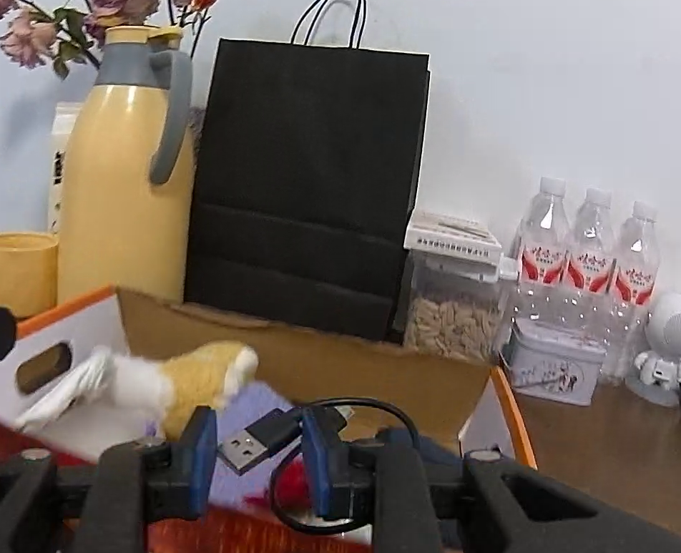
Depth estimate for point x=616, y=321, please. [cm] Depth: 58.6 cm.
Work out how far point x=532, y=499 is from the camera's viewpoint. [cm] It's 8.2 cm away.
Estimate the camera's range to point x=229, y=155. [cm] Roughly 59.2 cm.
does point x=514, y=551 sit further than 10 cm away from the lens Nope.
What distance separates point x=1, y=408 from the camera (cm)? The depth is 27.7 cm.
What depth would a depth sensor at the camera report for point x=21, y=447 (cm)? Around 20.4 cm.
the camera and point x=528, y=540 less than 10 cm apart? Yep.
distance from point x=1, y=408 to point x=528, y=540 (cm)? approx 32.3 cm
